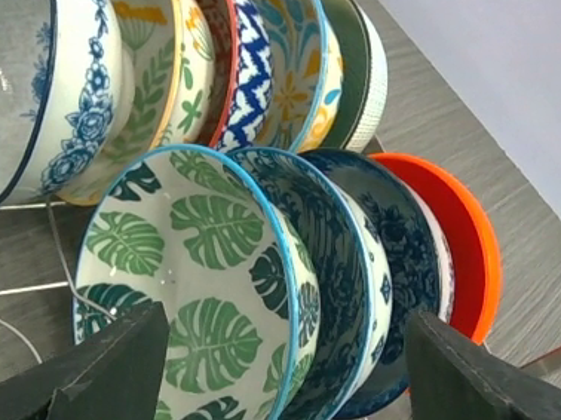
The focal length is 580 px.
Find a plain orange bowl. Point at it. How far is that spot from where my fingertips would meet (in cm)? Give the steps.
Where the fingertips would meet: at (284, 319), depth ≈ 14.9 cm
Plain orange bowl: at (462, 217), depth ≈ 24.2 cm
Forward = object depth − fingertip depth = 24.2 − 14.9 = 9.3 cm
Right of the fingertips ≈ 7.3 cm
Down from the fingertips ≈ -3.2 cm
Straight-line distance = √(forward² + right² + down²) = √(9.3² + 7.3² + (-3.2)²) = 12.2 cm
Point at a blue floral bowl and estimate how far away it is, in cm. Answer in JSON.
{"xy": [27, 39], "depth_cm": 27.0}
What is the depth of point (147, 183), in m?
0.230
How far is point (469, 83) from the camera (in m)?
0.621
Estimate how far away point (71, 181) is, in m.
0.246
